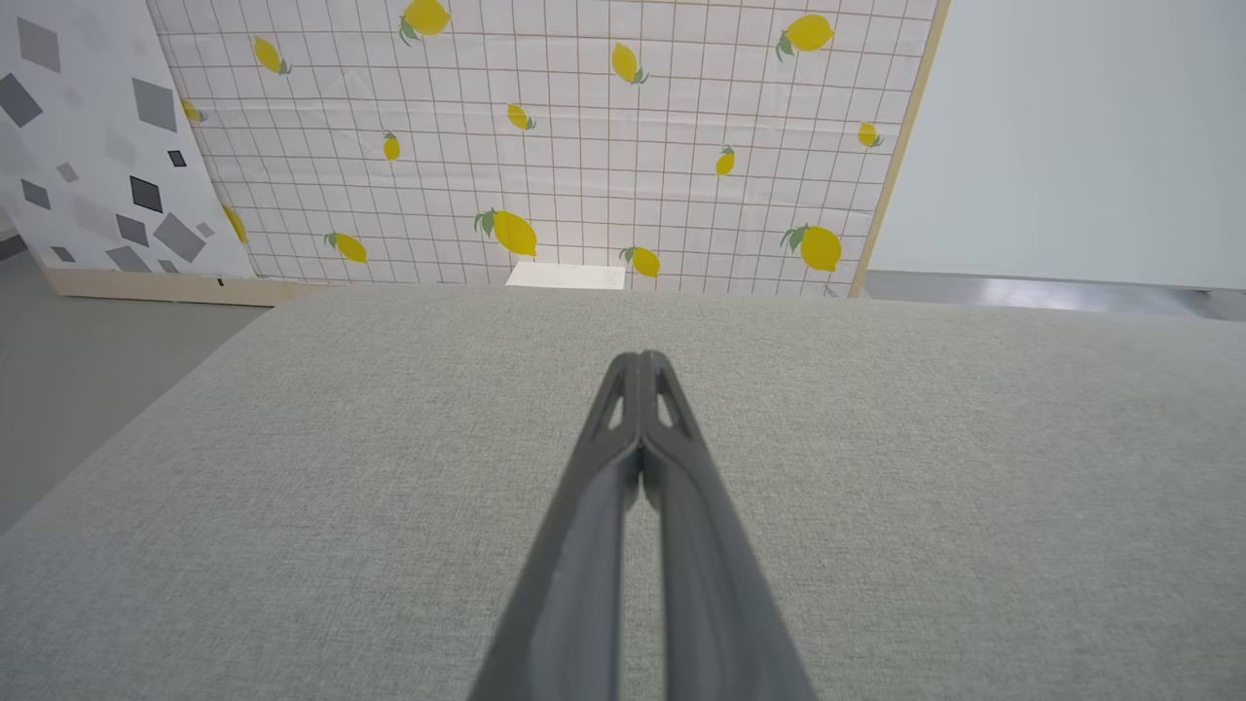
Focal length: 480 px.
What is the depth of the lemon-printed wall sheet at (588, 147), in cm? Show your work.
Real size ≈ 123.2 cm
Edges: (202, 147), (894, 147)
Apparent size = 894 − 202 = 692 px
Distance from the camera = focal length × real size ÷ apparent size = 480 × 123.2 ÷ 692 = 85.5 cm
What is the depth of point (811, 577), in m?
0.20
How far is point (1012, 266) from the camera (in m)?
1.09
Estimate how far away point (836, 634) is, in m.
0.18
